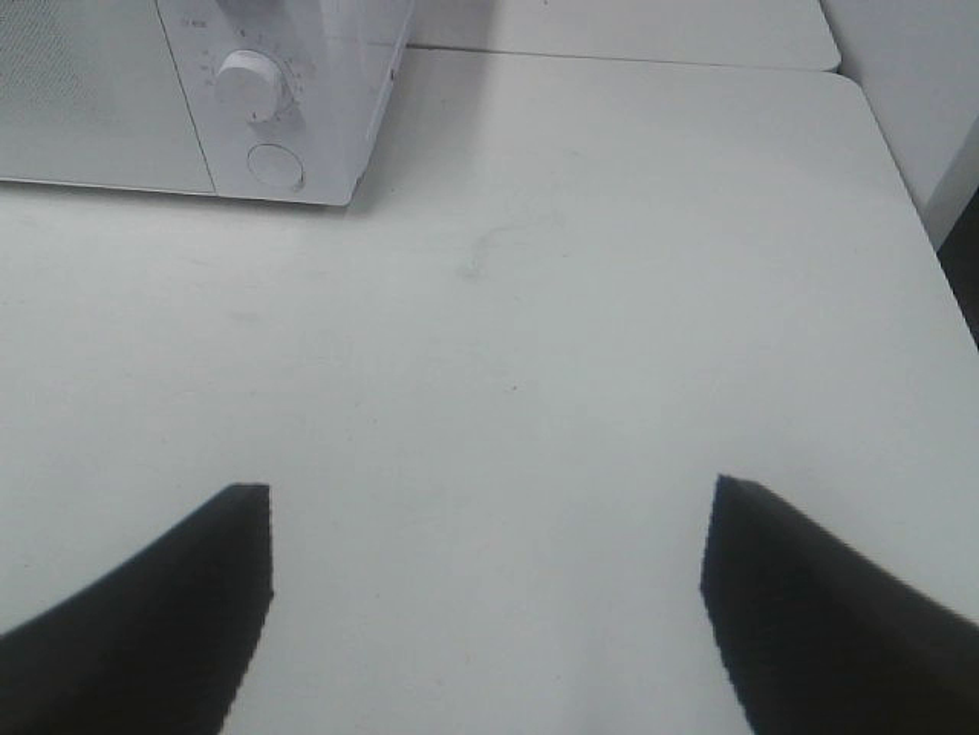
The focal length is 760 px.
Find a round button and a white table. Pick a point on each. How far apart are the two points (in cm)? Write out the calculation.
Round button: pixel (276, 166), depth ~ 50.1 cm
White table: pixel (611, 307), depth ~ 49.1 cm
Gap in the image plane ~ 23.6 cm
Depth gap = 50.1 - 49.1 = 1.0 cm
Distance = sqrt(gap in the image plane**2 + depth gap**2) = sqrt(23.6**2 + 1.0**2) = 23.6 cm
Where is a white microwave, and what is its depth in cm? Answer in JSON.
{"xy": [92, 92], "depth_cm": 47.4}
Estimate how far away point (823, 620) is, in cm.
8.6
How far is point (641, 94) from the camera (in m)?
0.652
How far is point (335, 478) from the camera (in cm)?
40.5
